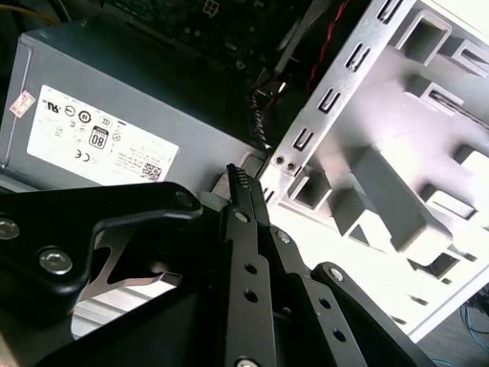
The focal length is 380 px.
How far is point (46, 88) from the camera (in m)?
0.20
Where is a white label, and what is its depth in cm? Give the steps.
Location: (78, 138)
Endpoints: (34, 118), (165, 176)
Size in the image = √((165 - 34)² + (176 - 118)²) = 143 px
Actual size ≈ 7.7 cm
Distance from the camera = focal length · actual size / size in the image = 380 · 7.7 / 143 = 20.5 cm
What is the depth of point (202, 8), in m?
0.30
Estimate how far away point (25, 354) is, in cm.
6.7
